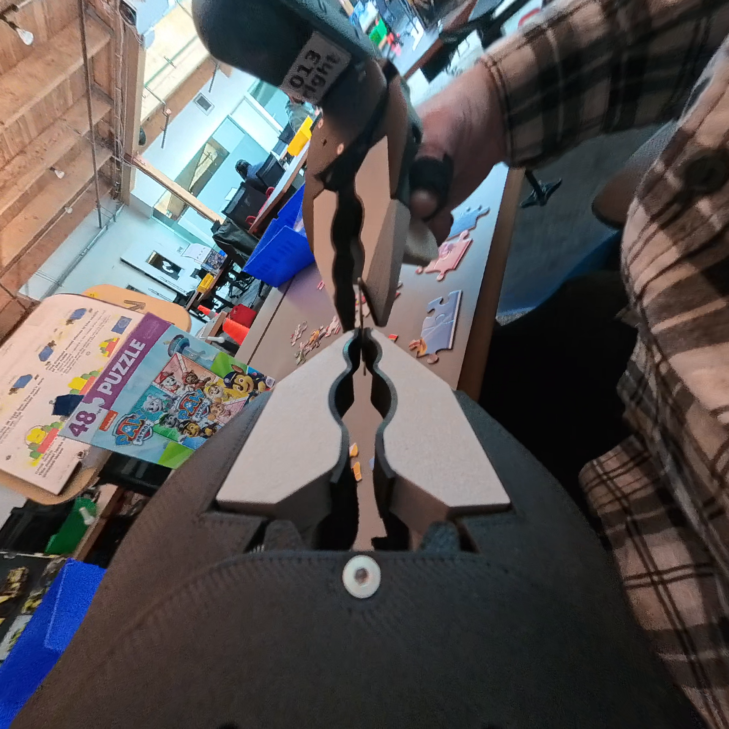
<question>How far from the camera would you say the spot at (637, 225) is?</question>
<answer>5.7in</answer>
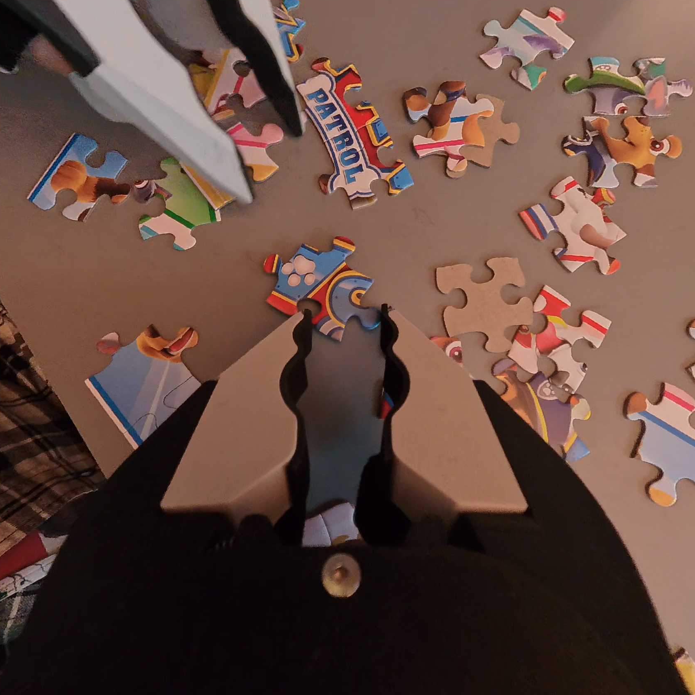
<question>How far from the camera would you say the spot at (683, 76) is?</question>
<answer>6.8in</answer>
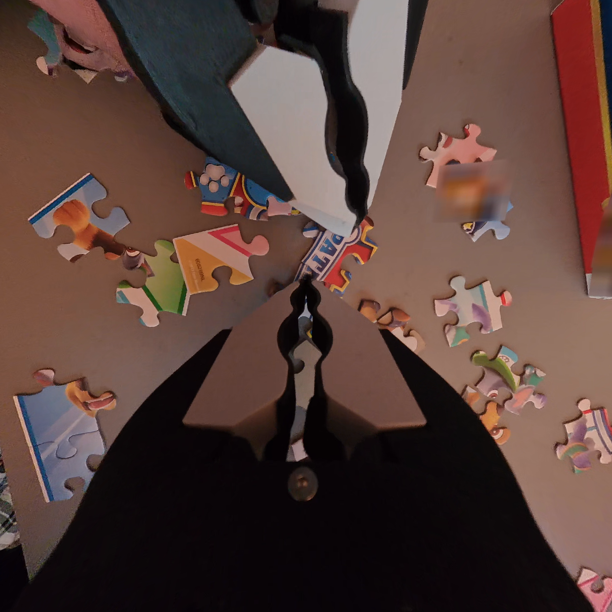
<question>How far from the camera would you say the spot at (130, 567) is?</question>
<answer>1.6in</answer>
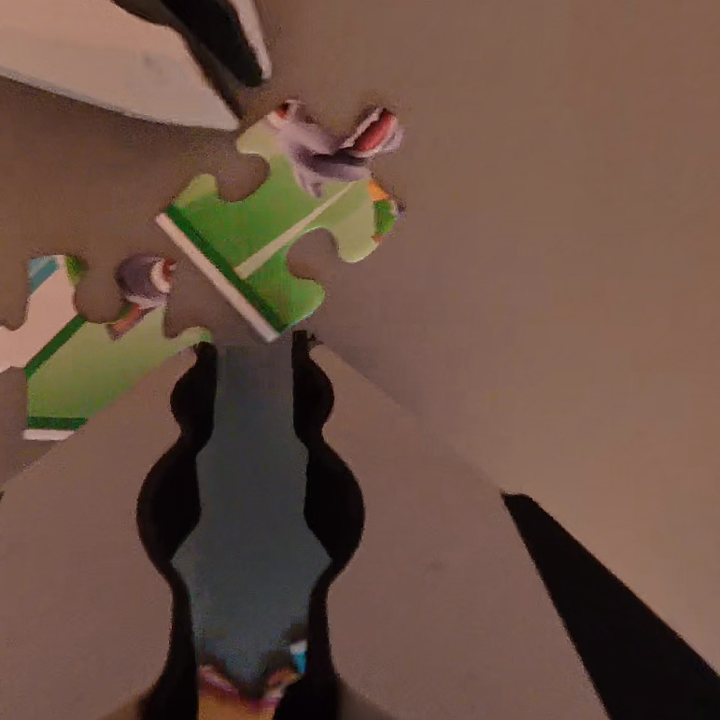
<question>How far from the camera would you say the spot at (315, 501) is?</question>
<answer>4.3in</answer>
